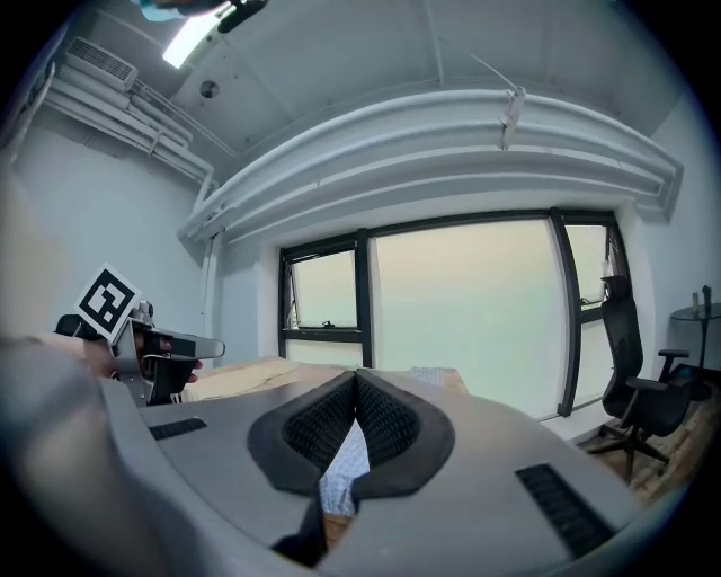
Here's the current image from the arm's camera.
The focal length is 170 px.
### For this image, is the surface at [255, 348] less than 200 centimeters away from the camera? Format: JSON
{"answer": true}

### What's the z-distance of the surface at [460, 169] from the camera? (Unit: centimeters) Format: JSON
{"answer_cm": 95.7}

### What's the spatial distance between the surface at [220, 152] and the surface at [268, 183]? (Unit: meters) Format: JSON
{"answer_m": 1.702}

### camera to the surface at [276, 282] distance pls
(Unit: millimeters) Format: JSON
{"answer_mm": 1672}

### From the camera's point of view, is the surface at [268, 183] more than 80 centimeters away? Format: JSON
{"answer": true}

